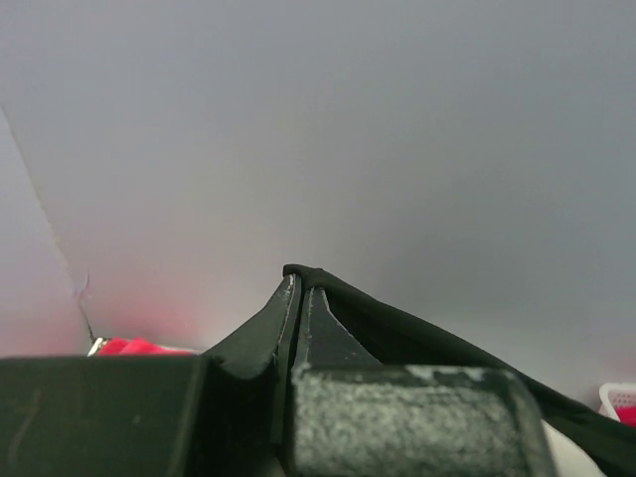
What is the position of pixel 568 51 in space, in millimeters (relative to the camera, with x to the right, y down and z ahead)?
(237, -179, 361)

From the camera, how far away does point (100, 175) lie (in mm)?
493

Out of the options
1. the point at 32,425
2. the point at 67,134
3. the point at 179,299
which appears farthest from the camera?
the point at 179,299

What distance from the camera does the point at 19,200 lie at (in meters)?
0.487

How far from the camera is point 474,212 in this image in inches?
19.43

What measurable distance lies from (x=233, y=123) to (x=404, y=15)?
20.5 cm

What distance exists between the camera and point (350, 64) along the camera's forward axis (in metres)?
0.383

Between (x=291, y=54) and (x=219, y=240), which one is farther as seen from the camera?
(x=219, y=240)

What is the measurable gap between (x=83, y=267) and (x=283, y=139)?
401 mm

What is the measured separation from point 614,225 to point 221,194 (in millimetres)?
504

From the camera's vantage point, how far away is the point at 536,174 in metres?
0.452

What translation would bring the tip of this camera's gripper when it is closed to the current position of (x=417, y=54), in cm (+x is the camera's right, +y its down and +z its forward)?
(10.3, -19.8, 22.3)

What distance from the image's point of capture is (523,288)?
1.890 ft

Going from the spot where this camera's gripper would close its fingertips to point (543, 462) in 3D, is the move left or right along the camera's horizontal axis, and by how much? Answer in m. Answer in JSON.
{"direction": "right", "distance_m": 0.022}

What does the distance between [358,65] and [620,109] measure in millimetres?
273

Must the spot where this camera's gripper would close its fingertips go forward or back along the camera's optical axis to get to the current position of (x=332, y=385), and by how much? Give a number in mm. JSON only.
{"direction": "back", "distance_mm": 117}

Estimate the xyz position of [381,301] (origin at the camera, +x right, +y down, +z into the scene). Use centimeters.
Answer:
(10.3, 9.2, 61.6)

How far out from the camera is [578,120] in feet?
1.329

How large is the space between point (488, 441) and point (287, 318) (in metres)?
0.074

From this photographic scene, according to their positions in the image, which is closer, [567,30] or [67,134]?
[567,30]

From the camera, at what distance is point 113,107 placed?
1.407 ft

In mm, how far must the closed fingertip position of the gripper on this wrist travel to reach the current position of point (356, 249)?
403

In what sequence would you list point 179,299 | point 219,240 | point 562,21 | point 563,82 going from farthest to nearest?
1. point 179,299
2. point 219,240
3. point 563,82
4. point 562,21

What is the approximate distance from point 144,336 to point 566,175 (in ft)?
2.359

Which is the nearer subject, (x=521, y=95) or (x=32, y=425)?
(x=32, y=425)

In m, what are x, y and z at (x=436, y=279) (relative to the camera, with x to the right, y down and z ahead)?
(0.178, 0.054, 0.576)

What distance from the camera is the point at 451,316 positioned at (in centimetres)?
62.7
